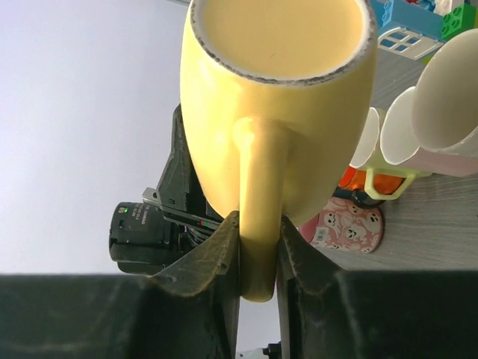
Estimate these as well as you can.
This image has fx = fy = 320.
Input: Tell me the sideways offset of the cream mug located at (278,55) relative to the end effector. Report lengths in cm. Positive means right.
Output: +0.7
Input: How far away is the yellow cup located at (368,161) from the hand's fingertips (cm)?
Output: 28.2
Input: What is the separation between the fingertips and the pale pink mug located at (404,153) (cm)?
Output: 24.6
